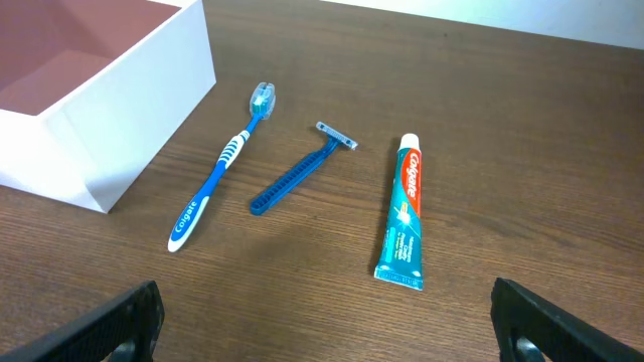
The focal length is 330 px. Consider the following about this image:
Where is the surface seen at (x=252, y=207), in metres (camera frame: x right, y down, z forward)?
(-0.054, 0.022, 0.261)

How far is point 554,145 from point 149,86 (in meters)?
0.401

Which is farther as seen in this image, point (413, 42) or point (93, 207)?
point (413, 42)

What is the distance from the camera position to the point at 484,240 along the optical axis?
0.262 meters

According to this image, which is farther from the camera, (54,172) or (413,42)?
(413,42)

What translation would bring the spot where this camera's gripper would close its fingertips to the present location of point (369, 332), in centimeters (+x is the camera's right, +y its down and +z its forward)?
(3.3, 6.3, 11.5)

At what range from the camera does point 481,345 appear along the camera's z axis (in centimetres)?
20.9

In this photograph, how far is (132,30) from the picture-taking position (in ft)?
1.140

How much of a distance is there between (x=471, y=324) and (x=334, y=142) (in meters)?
0.187

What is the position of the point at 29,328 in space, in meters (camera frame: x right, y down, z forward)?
(-0.174, 0.090, 0.195)

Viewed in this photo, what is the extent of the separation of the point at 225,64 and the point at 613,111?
19.12 inches

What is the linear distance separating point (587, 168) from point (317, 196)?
28.1 centimetres

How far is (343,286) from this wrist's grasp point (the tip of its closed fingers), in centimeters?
14.0

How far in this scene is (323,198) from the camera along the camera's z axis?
0.277 m

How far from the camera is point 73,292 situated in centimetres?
21.1

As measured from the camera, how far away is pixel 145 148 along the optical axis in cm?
27.2

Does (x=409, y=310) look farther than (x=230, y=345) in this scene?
Yes

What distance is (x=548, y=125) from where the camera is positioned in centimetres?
37.4

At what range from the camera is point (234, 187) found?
278 mm

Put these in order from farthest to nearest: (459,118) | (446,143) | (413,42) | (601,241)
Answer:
(413,42)
(459,118)
(446,143)
(601,241)

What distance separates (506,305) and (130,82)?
26.0 cm

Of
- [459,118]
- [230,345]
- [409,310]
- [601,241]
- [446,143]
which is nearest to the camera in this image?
[230,345]

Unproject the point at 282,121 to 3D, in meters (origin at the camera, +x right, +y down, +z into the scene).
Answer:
(-0.038, -0.061, 0.340)

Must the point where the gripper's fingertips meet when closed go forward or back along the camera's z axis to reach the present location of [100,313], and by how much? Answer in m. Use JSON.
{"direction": "back", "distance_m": 0.023}

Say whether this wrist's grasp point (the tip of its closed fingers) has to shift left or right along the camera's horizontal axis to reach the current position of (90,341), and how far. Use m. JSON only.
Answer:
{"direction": "left", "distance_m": 0.047}

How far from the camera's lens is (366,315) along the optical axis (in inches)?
8.52

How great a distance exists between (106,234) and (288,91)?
232 millimetres
